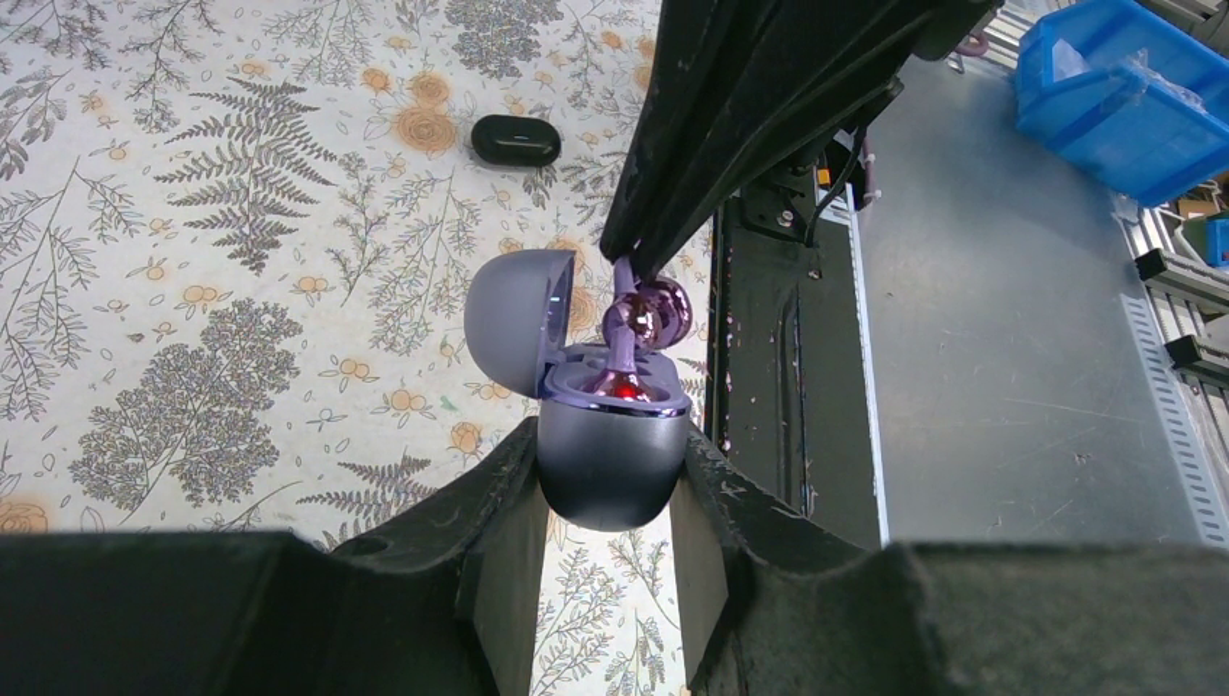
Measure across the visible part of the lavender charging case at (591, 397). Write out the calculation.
Physical size ≈ 5.3 cm
Endpoints: (516, 252), (654, 517)
Size in pixels = sqrt((654 - 516)^2 + (517 - 252)^2) = 299 px
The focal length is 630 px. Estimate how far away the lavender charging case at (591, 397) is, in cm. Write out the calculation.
Distance from the camera = focal length * physical size / size in pixels = 630 * 5.3 / 299 = 11.2 cm
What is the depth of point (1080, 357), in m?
0.592
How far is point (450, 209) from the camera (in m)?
0.437
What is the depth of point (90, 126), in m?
0.379
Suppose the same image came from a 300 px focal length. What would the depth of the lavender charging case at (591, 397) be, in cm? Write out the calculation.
Distance from the camera = focal length * physical size / size in pixels = 300 * 5.3 / 299 = 5.3 cm
